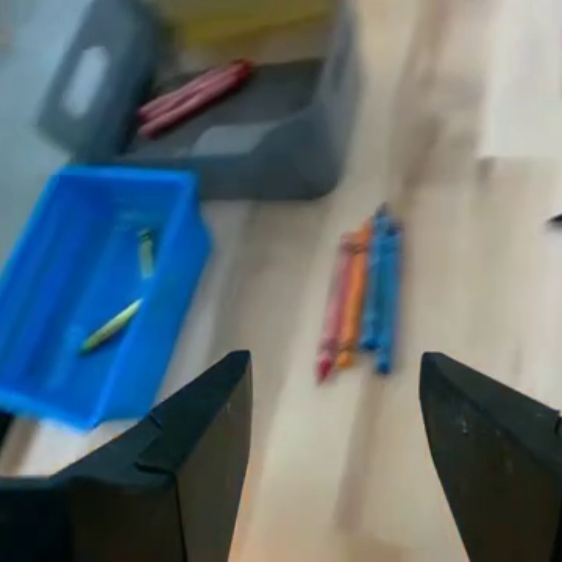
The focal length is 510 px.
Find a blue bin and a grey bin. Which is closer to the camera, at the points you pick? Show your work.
Blue bin: pixel (71, 283), depth ≈ 35.0 cm
Grey bin: pixel (264, 142), depth ≈ 27.5 cm
Depths: 27.5 < 35.0
Closer to the camera: grey bin
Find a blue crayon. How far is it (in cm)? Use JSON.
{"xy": [392, 241], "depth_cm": 29.4}
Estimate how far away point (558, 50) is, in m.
0.315
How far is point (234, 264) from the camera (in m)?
0.331
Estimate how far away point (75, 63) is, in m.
0.355
